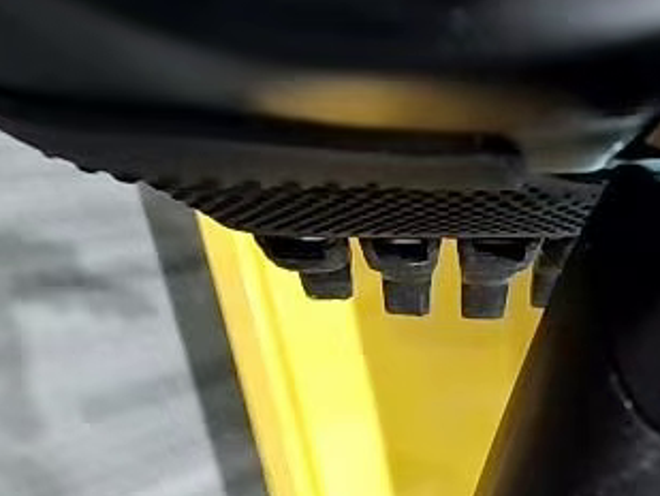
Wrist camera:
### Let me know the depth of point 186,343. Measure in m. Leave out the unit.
0.697

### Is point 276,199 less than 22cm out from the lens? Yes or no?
Yes

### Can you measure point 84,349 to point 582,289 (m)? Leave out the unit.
0.633

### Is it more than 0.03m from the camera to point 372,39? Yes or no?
Yes

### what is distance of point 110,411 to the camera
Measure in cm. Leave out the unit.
64.7

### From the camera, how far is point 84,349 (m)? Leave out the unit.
0.641

